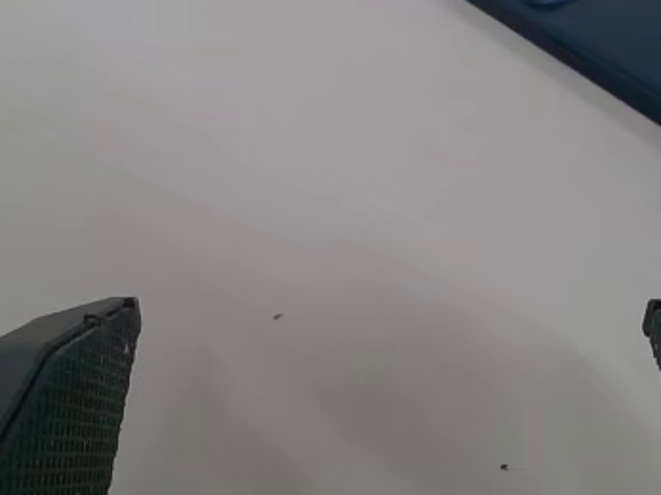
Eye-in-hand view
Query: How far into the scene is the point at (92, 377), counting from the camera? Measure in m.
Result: Roughly 0.086 m.
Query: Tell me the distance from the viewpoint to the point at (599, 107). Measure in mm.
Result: About 199 mm from the camera.
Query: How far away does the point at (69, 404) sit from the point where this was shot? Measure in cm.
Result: 7.7 cm from the camera.
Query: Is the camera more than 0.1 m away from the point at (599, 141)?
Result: yes
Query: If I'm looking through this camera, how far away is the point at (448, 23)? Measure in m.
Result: Around 0.224 m.
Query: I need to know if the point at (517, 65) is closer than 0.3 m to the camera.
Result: yes
